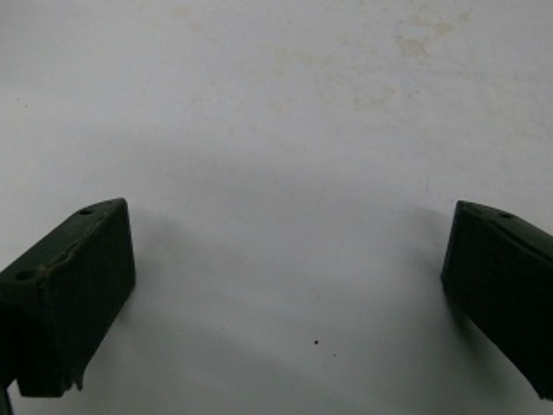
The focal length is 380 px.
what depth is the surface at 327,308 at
13.7 cm

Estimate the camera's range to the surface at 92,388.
12.1 cm

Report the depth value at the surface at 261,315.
13.6 cm

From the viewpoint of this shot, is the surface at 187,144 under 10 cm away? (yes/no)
no

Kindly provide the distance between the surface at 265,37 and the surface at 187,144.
6.8 cm

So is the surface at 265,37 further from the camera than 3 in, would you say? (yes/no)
yes

